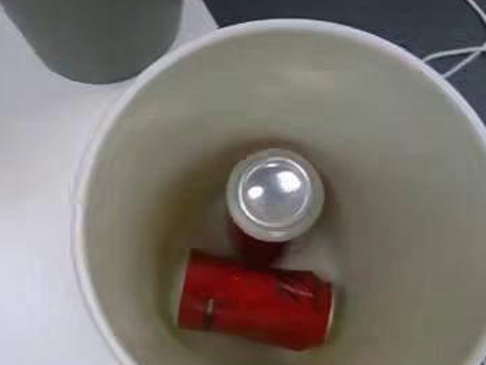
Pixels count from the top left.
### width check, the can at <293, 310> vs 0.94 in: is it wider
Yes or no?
yes

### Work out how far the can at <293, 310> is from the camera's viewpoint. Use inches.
16.3 in

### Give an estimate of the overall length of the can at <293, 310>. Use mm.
117 mm

